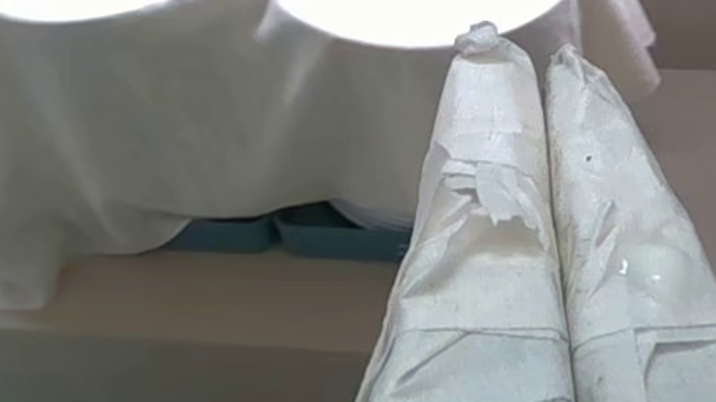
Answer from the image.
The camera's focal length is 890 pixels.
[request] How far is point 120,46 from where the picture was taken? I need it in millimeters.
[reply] Looks like 651 millimeters.
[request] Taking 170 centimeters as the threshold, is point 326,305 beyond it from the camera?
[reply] No.
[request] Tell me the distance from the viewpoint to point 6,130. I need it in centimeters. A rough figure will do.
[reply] That's 72 centimeters.
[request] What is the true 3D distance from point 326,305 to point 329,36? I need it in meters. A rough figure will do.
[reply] The distance is about 0.26 meters.
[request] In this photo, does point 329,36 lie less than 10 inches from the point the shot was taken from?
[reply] No.
